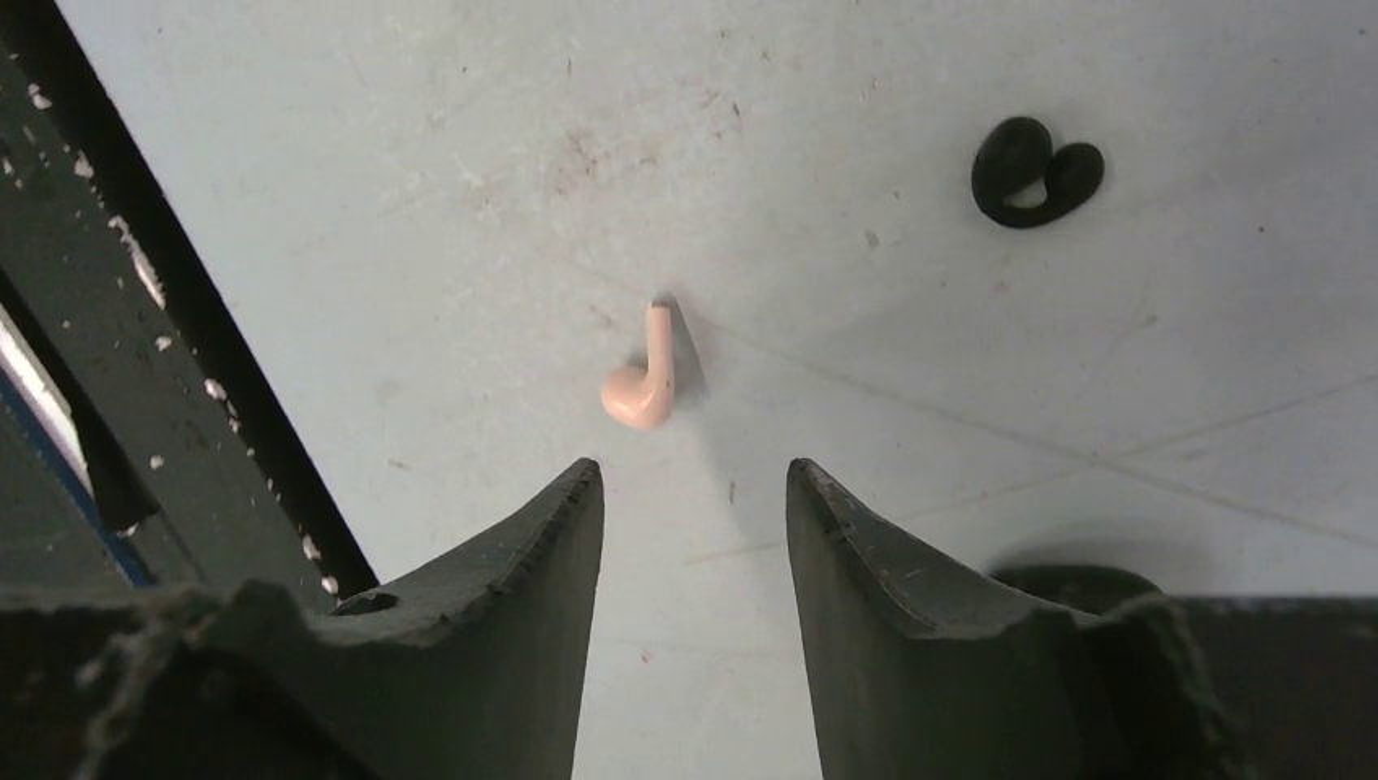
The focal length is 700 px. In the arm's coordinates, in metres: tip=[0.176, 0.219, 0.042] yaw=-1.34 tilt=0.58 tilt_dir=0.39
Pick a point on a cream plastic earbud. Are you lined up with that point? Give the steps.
Cream plastic earbud: at (639, 390)
Spot straight below the gripper: (707, 414)
Error right in the image ≈ -0.018 m
Error up in the image ≈ 0.007 m
Image right, in the arm's axes = (cos(yaw), sin(yaw)) = (cos(-1.34), sin(-1.34)) = (0.229, -0.973)
Image up, in the arm's axes = (-sin(yaw), cos(yaw)) = (0.973, 0.229)
Move = error right · image right + error up · image up = -0.018 · (0.229, -0.973) + 0.007 · (0.973, 0.229) = (0.003, 0.019) m
Goal = tip + move = (0.176, 0.219) + (0.003, 0.019) = (0.179, 0.238) m
Distance to move = √(0.003² + 0.019²) = 0.019 m
Lined up (within 0.02 m)? 0.019 < 0.02, so yes
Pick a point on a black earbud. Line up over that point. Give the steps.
Black earbud: at (1016, 161)
Spot straight below the gripper: (707, 414)
Error right in the image ≈ 0.067 m
Error up in the image ≈ 0.063 m
Image right, in the arm's axes = (cos(yaw), sin(yaw)) = (cos(-1.34), sin(-1.34)) = (0.229, -0.973)
Image up, in the arm's axes = (-sin(yaw), cos(yaw)) = (0.973, 0.229)
Move = error right · image right + error up · image up = 0.067 · (0.229, -0.973) + 0.063 · (0.973, 0.229) = (0.077, -0.051) m
Goal = tip + move = (0.176, 0.219) + (0.077, -0.051) = (0.253, 0.168) m
Distance to move = √(0.077² + (-0.051)²) = 0.092 m
Lined up already (within 0.02 m)? 0.092 ≥ 0.02, so no
